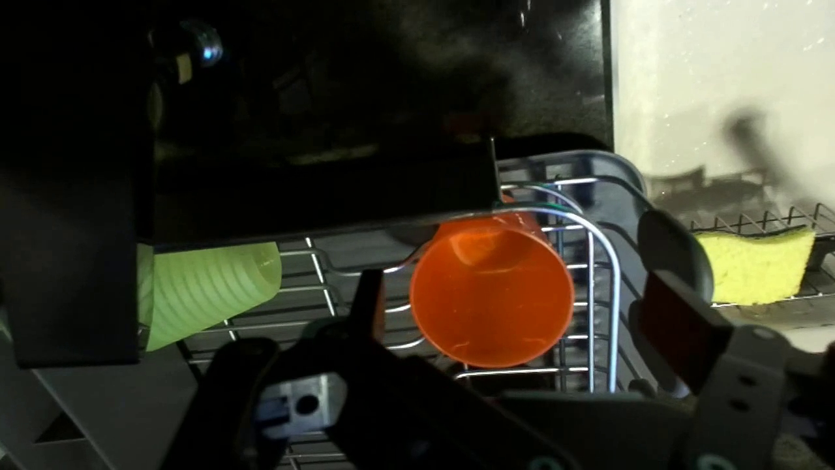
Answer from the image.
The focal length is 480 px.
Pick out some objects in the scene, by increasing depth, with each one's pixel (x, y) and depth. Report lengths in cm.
1. green plastic cup: [194, 291]; 27.3 cm
2. orange plastic cup: [492, 292]; 28.9 cm
3. metal dish rack: [319, 275]; 33.7 cm
4. yellow sponge: [747, 270]; 41.8 cm

